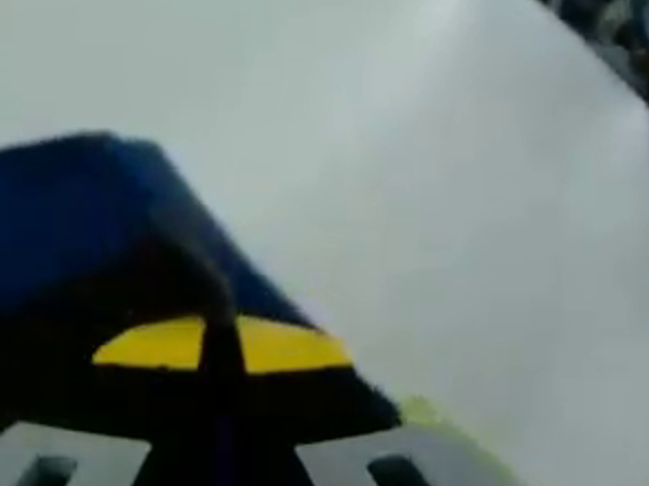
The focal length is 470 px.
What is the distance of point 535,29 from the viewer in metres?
0.469

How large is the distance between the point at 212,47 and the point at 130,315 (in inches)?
6.42

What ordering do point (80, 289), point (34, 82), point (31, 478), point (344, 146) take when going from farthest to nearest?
point (344, 146) > point (34, 82) > point (80, 289) > point (31, 478)

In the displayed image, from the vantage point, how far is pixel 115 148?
16.8cm

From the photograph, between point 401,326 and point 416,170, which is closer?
point 401,326

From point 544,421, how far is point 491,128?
19.7 cm

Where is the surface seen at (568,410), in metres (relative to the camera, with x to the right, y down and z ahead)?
(0.136, 0.098, 0.220)

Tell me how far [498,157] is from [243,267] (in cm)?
20.0

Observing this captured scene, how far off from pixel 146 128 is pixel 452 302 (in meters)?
0.164

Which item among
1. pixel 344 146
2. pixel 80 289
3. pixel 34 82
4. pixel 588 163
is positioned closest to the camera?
pixel 80 289

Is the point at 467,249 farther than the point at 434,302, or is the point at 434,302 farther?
the point at 467,249

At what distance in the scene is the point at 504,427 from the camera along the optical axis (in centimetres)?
19.9

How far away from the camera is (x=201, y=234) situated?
0.568 feet

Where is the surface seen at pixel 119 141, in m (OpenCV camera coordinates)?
(-0.082, -0.039, 0.172)

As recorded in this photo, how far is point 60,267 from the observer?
137 mm

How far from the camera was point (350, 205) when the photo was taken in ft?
0.725

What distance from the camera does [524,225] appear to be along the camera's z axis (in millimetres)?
273

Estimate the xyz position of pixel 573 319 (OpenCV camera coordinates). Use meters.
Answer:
(0.151, 0.055, 0.253)

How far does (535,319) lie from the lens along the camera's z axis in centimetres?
23.9

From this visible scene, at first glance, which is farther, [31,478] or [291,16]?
[291,16]

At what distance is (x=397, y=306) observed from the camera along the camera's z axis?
20.5 centimetres

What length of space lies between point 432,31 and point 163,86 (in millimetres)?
239

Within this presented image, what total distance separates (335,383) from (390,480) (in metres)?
0.026
